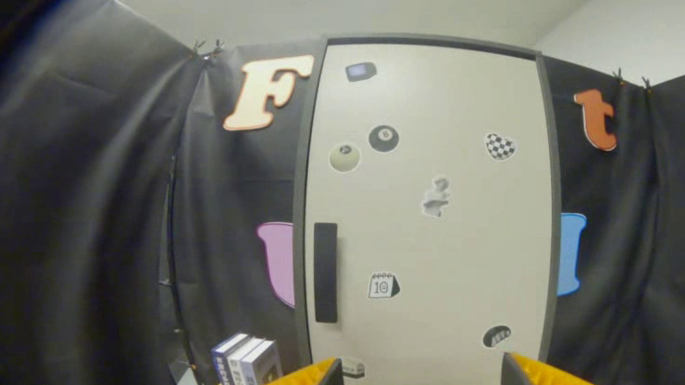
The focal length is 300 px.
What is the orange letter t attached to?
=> The black curtain
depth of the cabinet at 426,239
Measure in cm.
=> 38.3cm
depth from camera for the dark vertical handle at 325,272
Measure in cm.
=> 37.8cm
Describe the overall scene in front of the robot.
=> A pale door or panel with a dark grey frame stands in the middle, with a black handle on its left side and several small stickers or magnets scattered over it. Black curtains hang on both sides, with large colourful letter shapes on them. A few book-like items are at the lower left, and yellow and dark gripper fingers show at the bottom edge.
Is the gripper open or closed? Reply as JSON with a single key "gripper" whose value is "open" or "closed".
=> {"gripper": "open"}
